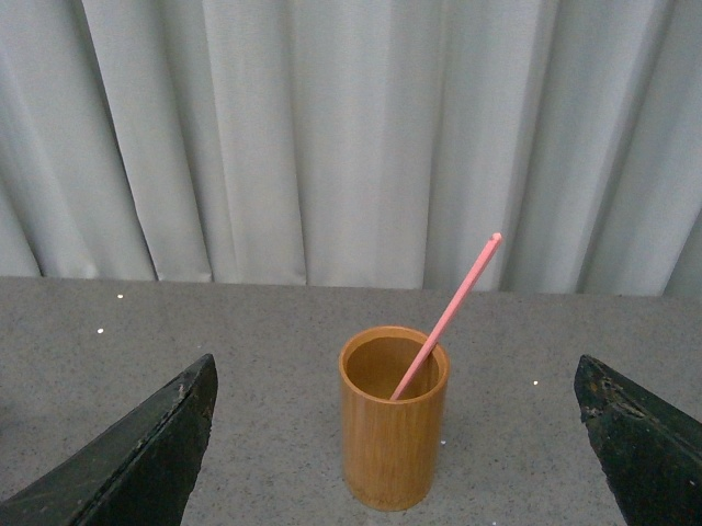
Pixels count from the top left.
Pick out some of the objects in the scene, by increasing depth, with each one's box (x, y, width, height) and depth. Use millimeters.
1. brown cup: [339, 327, 111, 184]; 304 mm
2. pink straw: [390, 232, 112, 169]; 304 mm
3. gray curtain: [0, 0, 702, 296]; 533 mm

